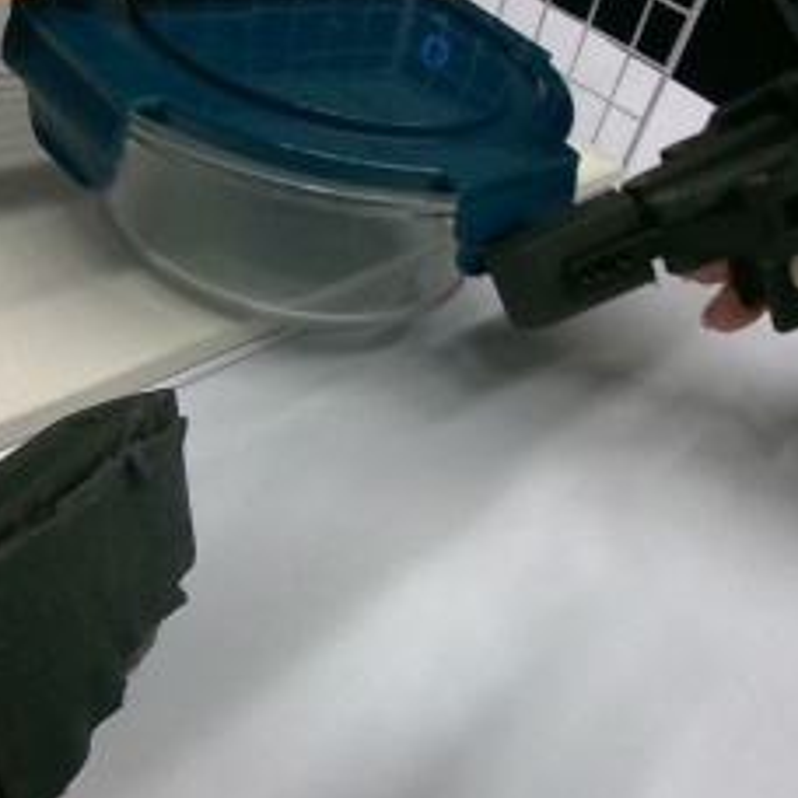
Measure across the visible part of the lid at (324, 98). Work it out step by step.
Physical span ≈ 15.0 cm
Edges: (7, 27), (570, 153)
Span in pixels = √((570 - 7)² + (153 - 27)²) = 577 px
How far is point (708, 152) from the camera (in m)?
0.203
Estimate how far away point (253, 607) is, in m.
0.179
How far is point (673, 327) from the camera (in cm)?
31.9
